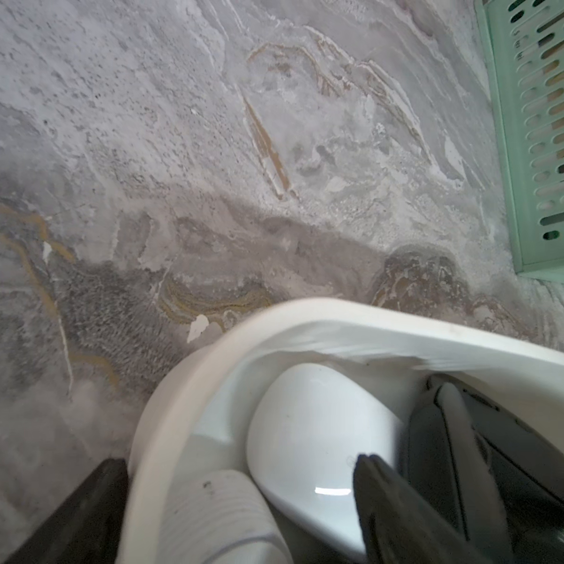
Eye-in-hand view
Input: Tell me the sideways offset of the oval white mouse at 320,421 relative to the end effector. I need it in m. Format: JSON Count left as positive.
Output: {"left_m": -0.032}
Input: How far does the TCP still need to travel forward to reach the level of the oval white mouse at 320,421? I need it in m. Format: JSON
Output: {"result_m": 0.030}
